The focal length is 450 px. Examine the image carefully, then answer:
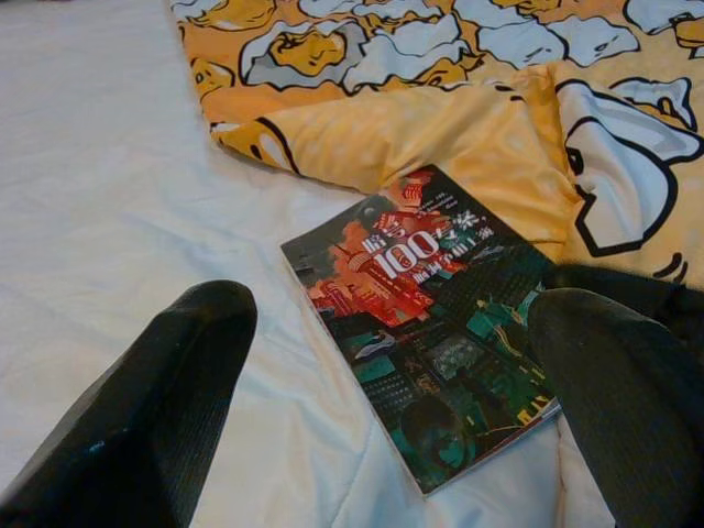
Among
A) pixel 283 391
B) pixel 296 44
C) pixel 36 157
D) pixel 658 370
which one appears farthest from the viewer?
pixel 296 44

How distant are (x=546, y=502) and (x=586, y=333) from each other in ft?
0.660

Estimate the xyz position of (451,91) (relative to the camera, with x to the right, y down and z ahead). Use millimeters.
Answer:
(84, -156, 401)

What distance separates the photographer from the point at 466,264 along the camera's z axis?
315 mm

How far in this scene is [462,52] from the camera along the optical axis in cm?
55.2

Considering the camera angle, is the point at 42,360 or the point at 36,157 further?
the point at 36,157

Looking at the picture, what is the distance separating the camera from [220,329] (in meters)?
0.080

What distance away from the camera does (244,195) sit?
40.8 centimetres

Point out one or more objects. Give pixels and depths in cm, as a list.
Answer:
- book (424, 320): 29.5 cm

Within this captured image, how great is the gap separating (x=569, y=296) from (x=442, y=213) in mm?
252

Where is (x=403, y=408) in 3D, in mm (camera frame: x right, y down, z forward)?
(26, 84, 260)

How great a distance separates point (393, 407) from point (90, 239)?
30.0 centimetres

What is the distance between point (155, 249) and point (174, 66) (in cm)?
35.5

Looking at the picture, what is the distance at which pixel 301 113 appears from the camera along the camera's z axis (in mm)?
400

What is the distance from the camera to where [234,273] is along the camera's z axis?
347mm

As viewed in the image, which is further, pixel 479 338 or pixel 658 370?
pixel 479 338

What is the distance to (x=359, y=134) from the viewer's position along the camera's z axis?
378 mm

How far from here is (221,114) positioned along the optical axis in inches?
18.95
